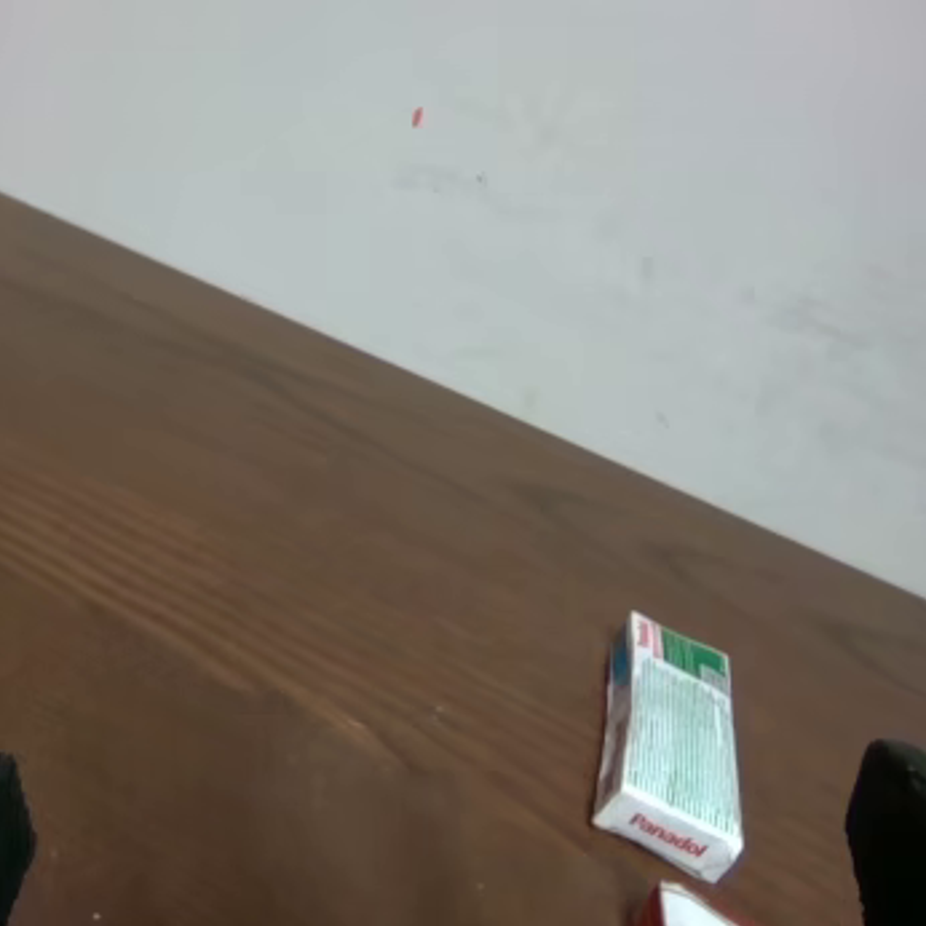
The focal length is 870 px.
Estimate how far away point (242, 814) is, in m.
0.287
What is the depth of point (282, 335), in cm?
62.4
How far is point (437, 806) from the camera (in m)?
0.315
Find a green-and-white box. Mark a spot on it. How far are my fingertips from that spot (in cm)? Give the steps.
Where the fingertips would meet: at (409, 791), depth ≈ 9.5 cm
Green-and-white box: at (670, 766), depth ≈ 32.7 cm
Ahead = object depth − fingertip depth = 32.7 − 9.5 = 23.2 cm
Right of the fingertips ≈ 9.6 cm
Down from the fingertips ≈ 7.3 cm
Distance = √(ahead² + right² + down²) = √(23.2² + 9.6² + 7.3²) = 26.1 cm
